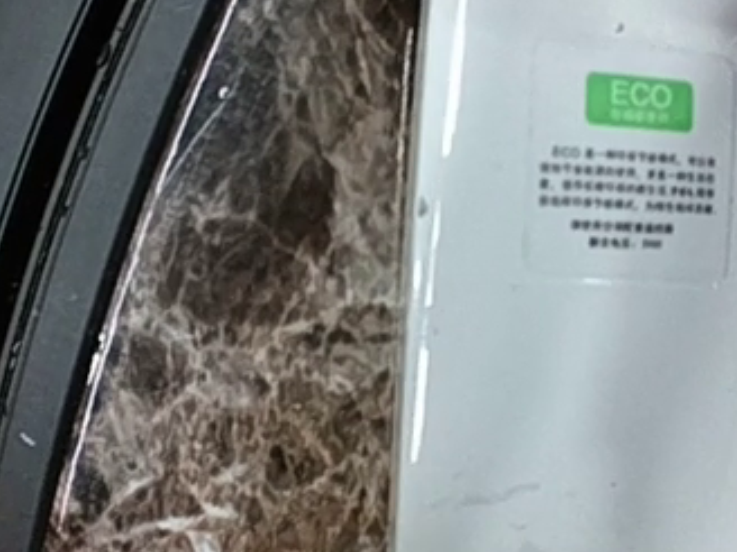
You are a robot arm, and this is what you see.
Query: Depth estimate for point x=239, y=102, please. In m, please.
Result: Close to 0.107 m.
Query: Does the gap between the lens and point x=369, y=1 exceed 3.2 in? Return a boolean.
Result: True
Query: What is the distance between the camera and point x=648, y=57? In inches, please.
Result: That's 3.6 in.
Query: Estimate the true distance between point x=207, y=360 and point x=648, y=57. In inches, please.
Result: About 2.9 in apart.
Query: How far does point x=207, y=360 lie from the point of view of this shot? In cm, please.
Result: 10.8 cm.
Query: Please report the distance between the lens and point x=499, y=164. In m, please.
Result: Somewhere near 0.092 m.
